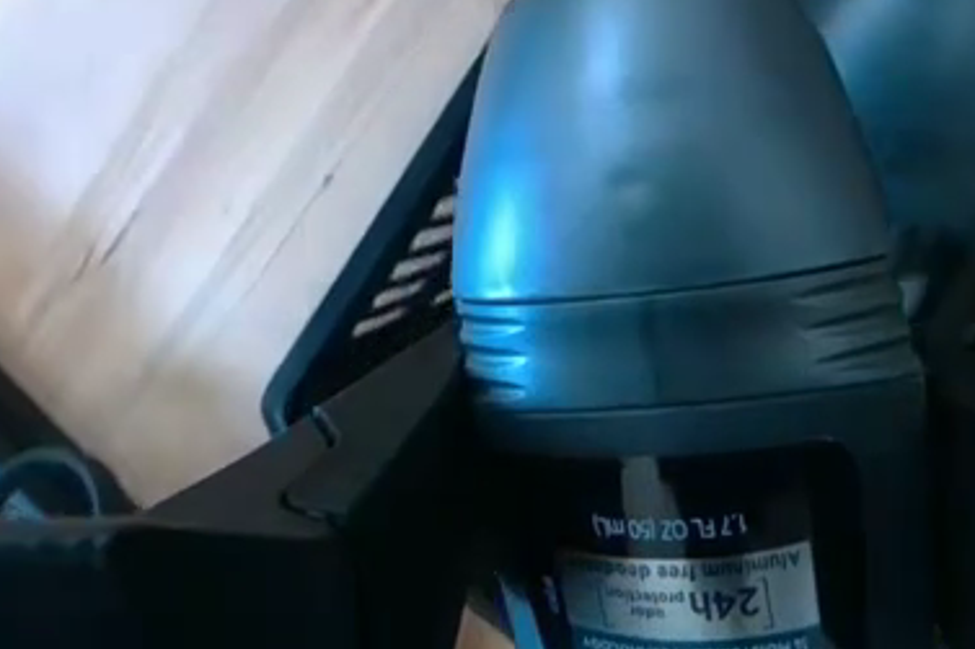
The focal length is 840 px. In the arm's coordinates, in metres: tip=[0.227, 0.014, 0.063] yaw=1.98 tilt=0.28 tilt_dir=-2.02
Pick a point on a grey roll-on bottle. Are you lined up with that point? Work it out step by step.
Grey roll-on bottle: pixel (681, 298)
Going straight down, the gripper lands at: (679, 362)
Gap right in the image: about 0.004 m
Gap up in the image: about 0.016 m
Image right, in the arm's axes = (cos(yaw), sin(yaw)) = (cos(1.98), sin(1.98)) = (-0.398, 0.917)
Image up, in the arm's axes = (-sin(yaw), cos(yaw)) = (-0.917, -0.398)
Move = gap right * image right + gap up * image up = 0.004 * (-0.398, 0.917) + 0.016 * (-0.917, -0.398) = (-0.016, -0.003) m
Target = tip + move = (0.227, 0.014) + (-0.016, -0.003) = (0.211, 0.011) m
Distance to move = sqrt((-0.016)^2 + (-0.003)^2) = 0.016 m
Lined up (within 0.02 m)? 0.016 < 0.02, so yes
